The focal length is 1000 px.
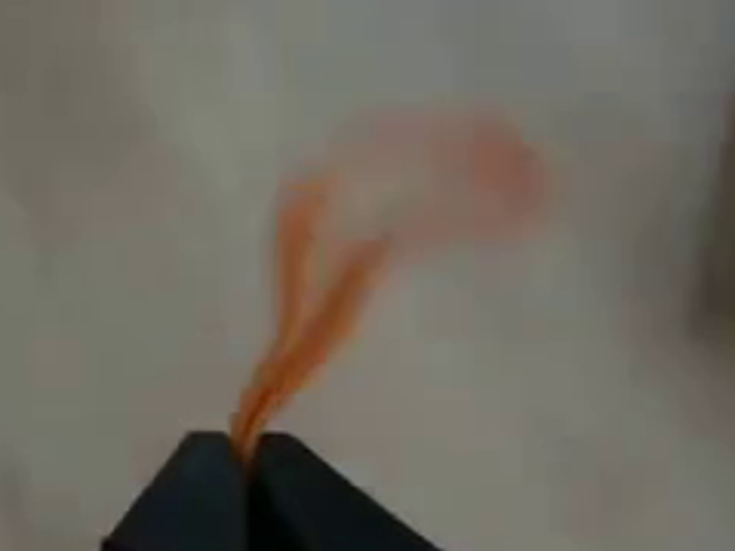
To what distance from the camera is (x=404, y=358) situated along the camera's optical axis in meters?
0.244

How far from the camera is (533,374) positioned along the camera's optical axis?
0.842ft

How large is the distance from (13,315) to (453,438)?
0.105m

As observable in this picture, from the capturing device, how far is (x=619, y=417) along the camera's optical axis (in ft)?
0.861

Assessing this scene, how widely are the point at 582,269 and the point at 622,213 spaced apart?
2.3cm

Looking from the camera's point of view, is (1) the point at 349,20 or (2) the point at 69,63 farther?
(1) the point at 349,20

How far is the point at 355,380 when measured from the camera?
0.775 ft

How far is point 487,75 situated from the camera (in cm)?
28.8

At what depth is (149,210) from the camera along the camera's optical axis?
0.757ft

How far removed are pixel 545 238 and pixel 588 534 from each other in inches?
2.95

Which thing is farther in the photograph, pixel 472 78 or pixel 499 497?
pixel 472 78

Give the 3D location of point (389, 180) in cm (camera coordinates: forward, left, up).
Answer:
(26.2, -0.4, 2.4)

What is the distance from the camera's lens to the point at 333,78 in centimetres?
26.7

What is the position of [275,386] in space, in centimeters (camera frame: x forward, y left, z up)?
(22.7, 2.1, -2.5)

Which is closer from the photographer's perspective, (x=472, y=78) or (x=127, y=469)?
(x=127, y=469)

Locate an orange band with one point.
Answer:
(330, 287)

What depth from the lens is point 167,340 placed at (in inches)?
8.69

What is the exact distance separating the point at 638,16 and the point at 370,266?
127mm
